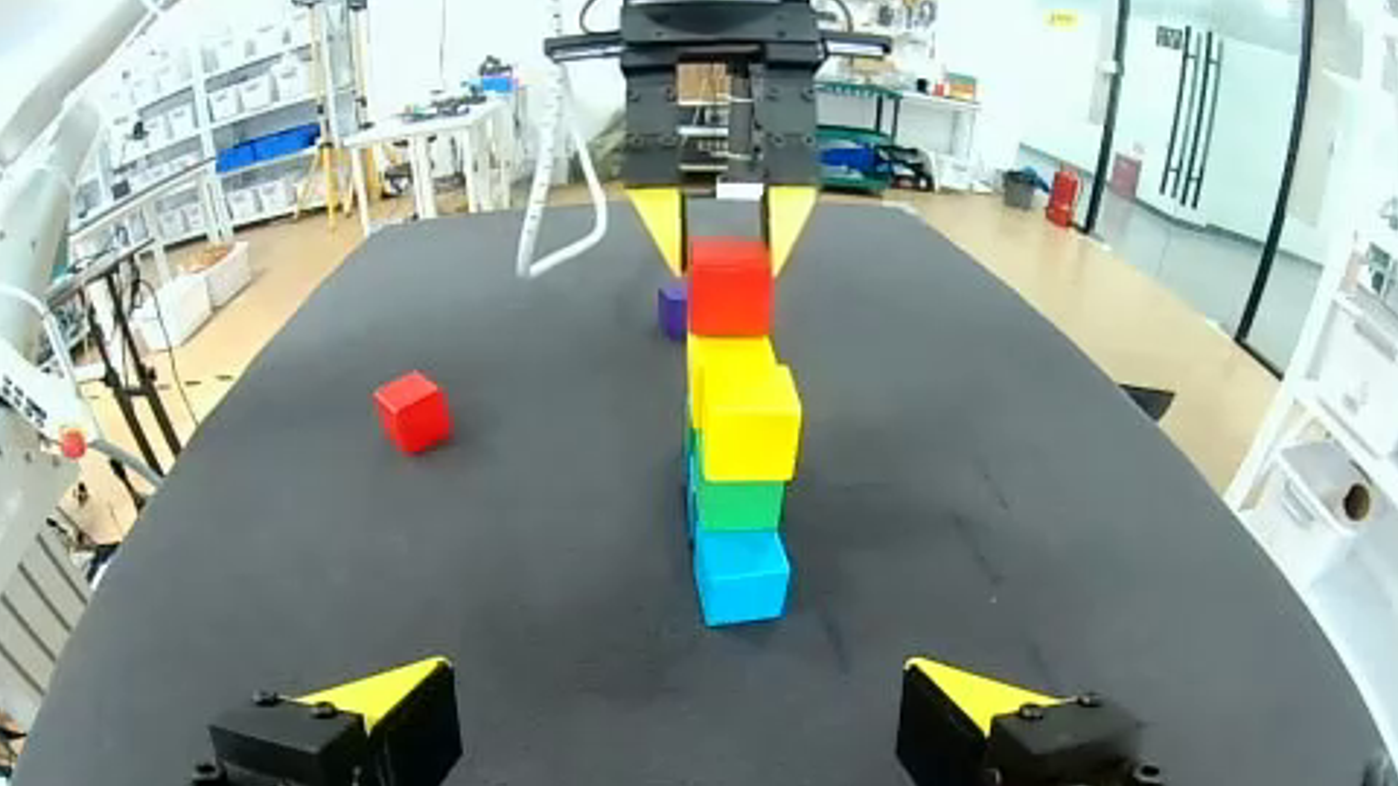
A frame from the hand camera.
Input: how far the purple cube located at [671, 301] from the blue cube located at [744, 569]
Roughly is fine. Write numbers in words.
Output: Twenty-four centimetres.
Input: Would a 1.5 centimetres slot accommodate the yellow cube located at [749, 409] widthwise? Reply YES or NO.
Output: NO.
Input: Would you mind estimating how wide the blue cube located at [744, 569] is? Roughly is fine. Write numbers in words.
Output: Three centimetres.
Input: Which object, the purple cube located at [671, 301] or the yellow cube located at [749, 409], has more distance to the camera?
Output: The purple cube.
